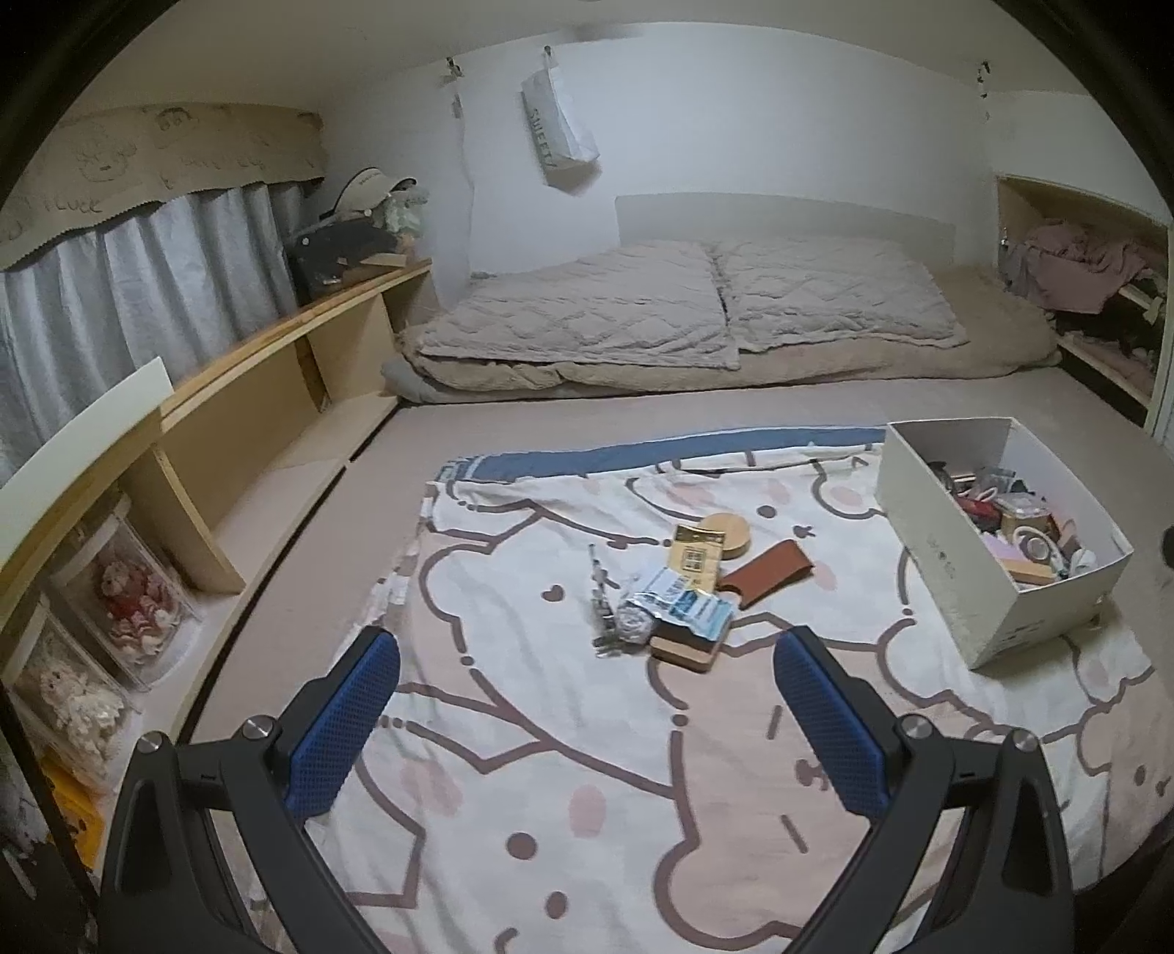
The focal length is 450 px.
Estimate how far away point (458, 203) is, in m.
1.045
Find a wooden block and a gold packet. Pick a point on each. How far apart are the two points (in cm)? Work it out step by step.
Wooden block: at (686, 649), depth ≈ 39.5 cm
Gold packet: at (694, 559), depth ≈ 45.2 cm
Gap in the image plane ≈ 7.9 cm
Depth gap = 45.2 − 39.5 = 5.7 cm
Total distance = √(gap in the image plane² + depth gap²) = √(7.9² + 5.7²) = 9.7 cm
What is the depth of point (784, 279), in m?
0.871
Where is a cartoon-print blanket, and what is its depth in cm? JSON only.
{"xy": [557, 734], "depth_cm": 35.0}
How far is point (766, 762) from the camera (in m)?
0.296
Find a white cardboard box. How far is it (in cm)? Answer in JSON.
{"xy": [946, 565], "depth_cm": 35.5}
